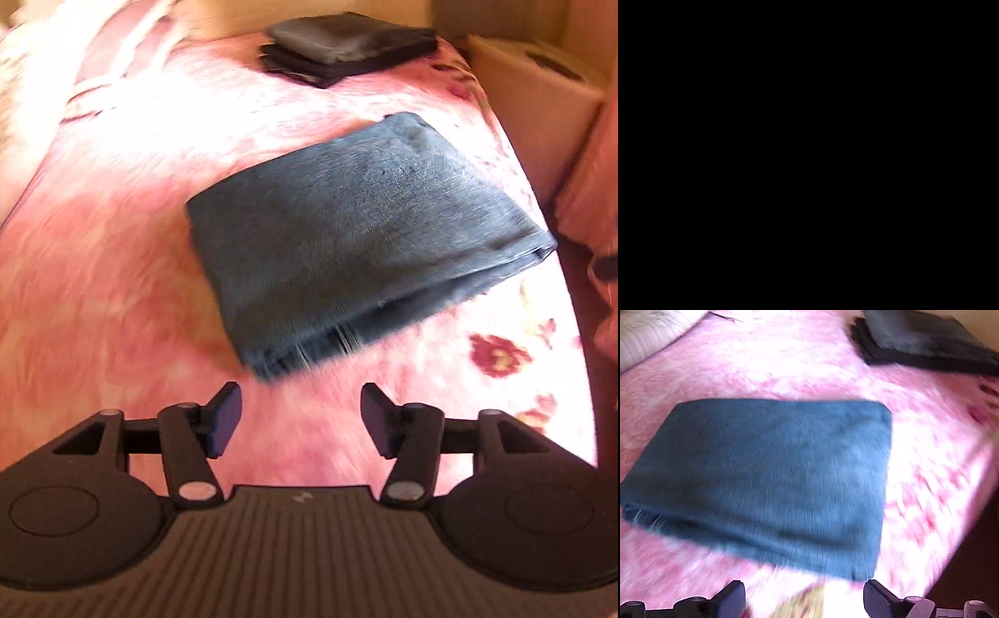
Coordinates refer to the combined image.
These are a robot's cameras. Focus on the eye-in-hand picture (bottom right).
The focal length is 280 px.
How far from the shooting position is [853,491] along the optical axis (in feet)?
1.048

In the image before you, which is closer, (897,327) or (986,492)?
(986,492)

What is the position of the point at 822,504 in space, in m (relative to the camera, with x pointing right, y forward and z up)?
(0.014, 0.308, -0.043)

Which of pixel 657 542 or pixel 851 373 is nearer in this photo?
pixel 657 542

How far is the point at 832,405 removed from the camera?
427 mm

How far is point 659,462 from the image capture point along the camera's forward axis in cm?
36.2

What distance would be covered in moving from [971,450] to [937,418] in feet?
0.291

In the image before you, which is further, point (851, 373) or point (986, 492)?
point (851, 373)

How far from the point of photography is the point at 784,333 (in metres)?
0.740

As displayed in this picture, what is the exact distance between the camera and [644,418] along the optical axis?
1.657ft

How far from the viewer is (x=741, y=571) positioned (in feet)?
1.003

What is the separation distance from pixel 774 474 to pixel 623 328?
0.727 meters

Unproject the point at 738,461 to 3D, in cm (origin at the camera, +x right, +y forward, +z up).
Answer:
(-8.8, 35.2, 0.4)

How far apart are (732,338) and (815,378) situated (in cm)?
32.4

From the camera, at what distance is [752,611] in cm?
27.6

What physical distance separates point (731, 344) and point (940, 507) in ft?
2.086

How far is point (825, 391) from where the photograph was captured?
54.2 cm
